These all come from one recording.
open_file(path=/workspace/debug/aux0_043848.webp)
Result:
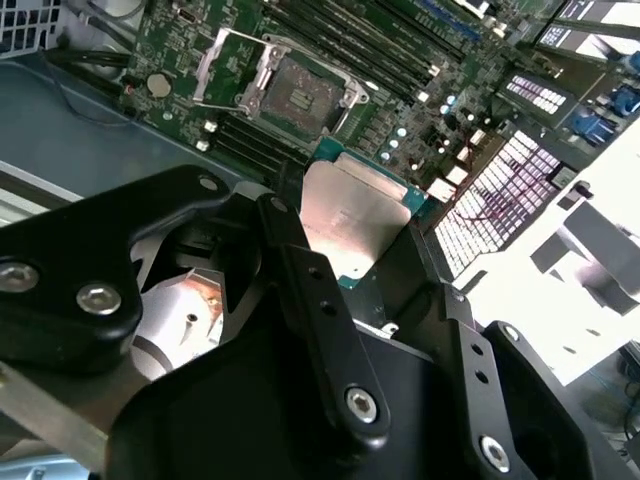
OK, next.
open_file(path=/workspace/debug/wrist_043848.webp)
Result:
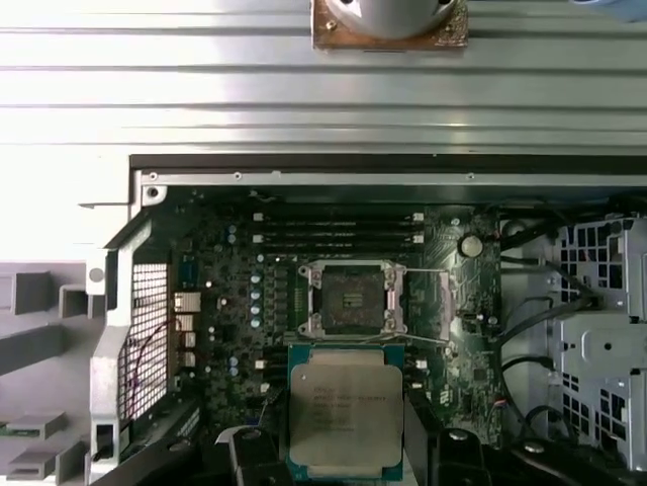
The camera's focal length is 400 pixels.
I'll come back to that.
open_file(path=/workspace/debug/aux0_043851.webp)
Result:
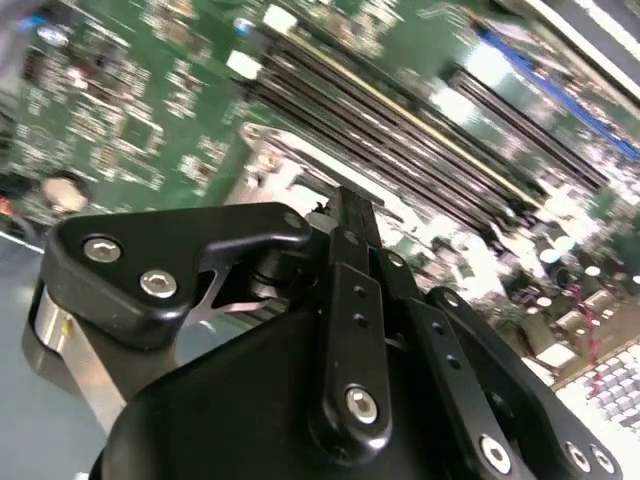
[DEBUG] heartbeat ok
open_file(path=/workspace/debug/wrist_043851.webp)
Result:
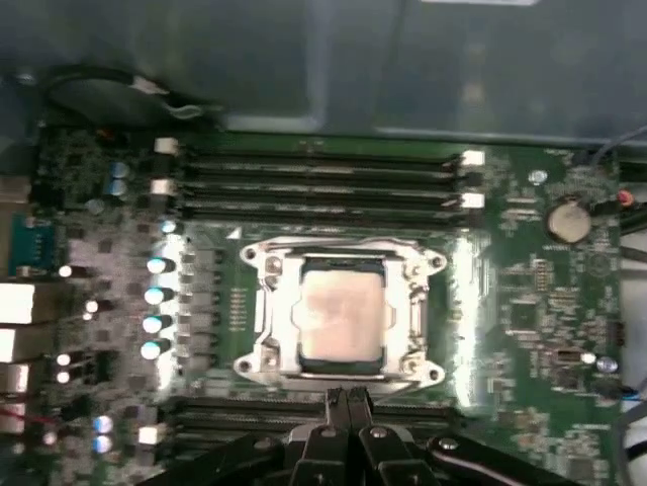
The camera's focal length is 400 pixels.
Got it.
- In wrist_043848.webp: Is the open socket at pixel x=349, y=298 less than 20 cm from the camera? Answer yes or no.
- no
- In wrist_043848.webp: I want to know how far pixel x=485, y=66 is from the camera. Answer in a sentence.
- Seen from the camera, pixel x=485, y=66 lies at a depth of 41.3 cm.
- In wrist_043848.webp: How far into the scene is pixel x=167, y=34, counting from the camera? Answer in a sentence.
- The range from the camera to pixel x=167, y=34 is 41.1 cm.
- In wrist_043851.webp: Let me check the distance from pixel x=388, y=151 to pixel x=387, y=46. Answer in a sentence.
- The direct distance between pixel x=388, y=151 and pixel x=387, y=46 works out to 7.8 cm.
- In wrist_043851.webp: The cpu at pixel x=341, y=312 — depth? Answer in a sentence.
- The camera sees the cpu at pixel x=341, y=312 at a depth of 19.3 cm.
